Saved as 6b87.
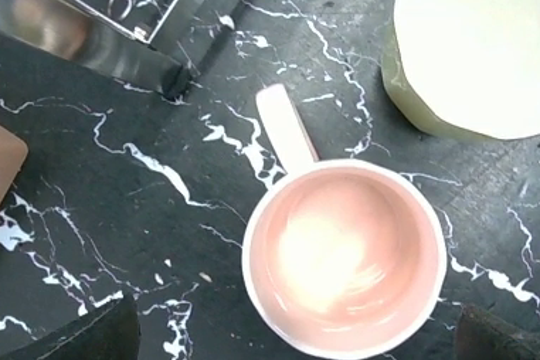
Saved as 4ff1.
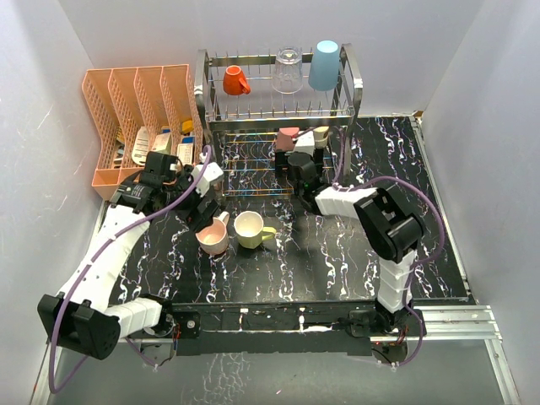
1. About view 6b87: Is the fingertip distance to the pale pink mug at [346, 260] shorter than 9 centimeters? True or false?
false
